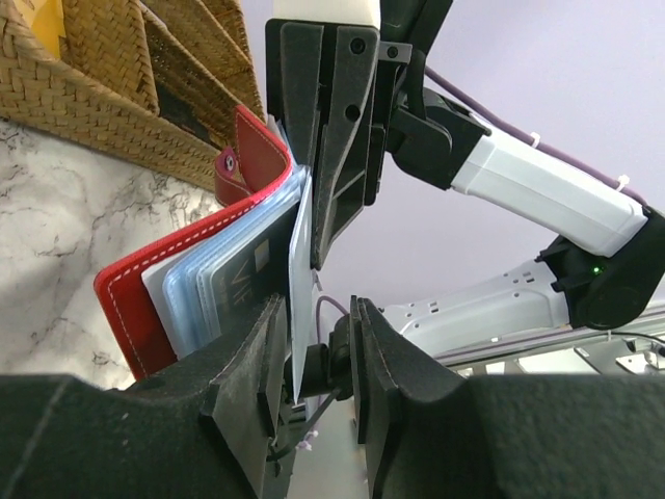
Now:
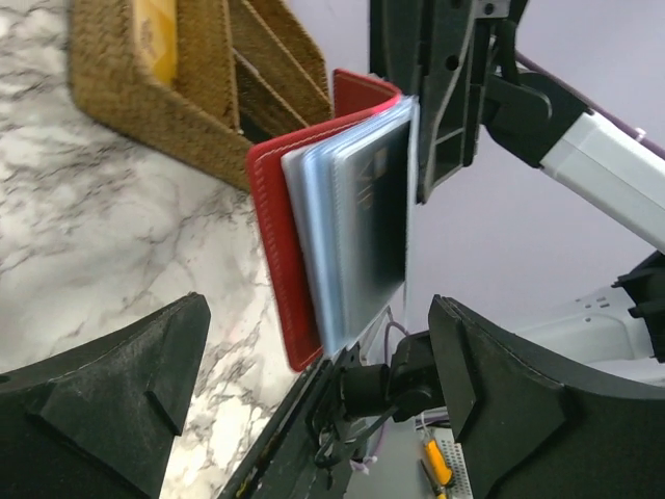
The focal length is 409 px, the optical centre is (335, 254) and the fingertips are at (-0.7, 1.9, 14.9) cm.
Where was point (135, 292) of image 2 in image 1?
[46, 322]
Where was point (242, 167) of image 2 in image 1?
[162, 153]
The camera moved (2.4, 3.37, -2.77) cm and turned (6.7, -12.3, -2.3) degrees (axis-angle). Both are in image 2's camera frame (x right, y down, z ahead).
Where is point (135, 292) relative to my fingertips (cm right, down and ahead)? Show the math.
In image 1: (46, 322)
Lens distortion: small
Without the rotation = (46, 322) rotated by (-6.7, 12.3, 2.3) degrees = (154, 353)
Disparity in y = 353 - 292 = 61 px
Pixels from centre = 353 - 254 = 99 px
Depth = (focal length * move down - pixels from centre * move ahead) / disparity = (409 * 3.37 - 99 * (-2.77)) / 61 = (1378.33 - (-274.23)) / 61 = 1652.56 / 61 = 27.1 cm
Right of the camera: about -13.4 cm
Down from the camera: about 2.5 cm
Offset = (right, down, depth) - fingertips = (-13.4, 2.5, 27.1) - (-0.7, 1.9, 14.9) = (-12.7, 0.6, 12.2) cm
If I closed now, would that point be between the fingertips? no
